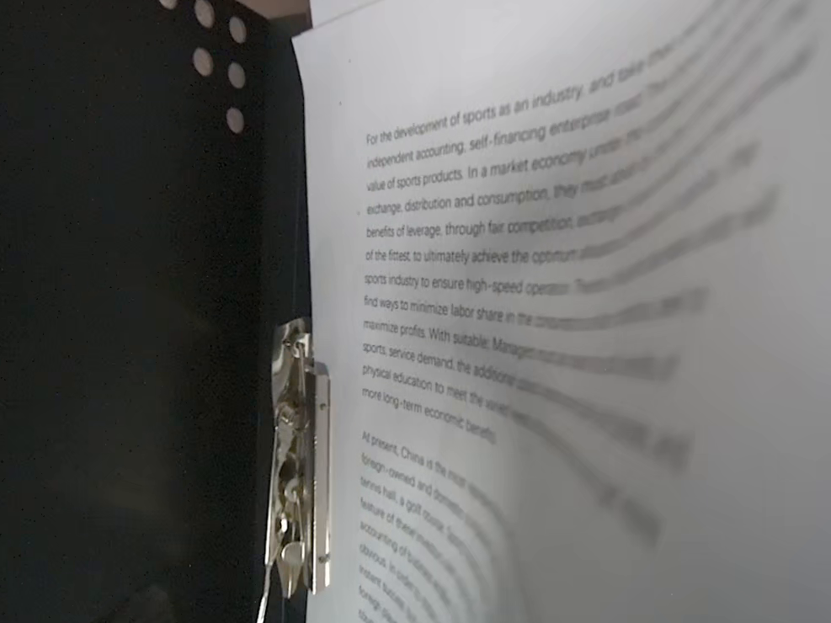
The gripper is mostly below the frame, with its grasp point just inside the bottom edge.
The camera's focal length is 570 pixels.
[INFO] approach-axis distance from the gripper tips to the metal clip at (300, 380): 9.2 centimeters
[INFO] the metal clip at (300, 380) L/R of the jaws: left
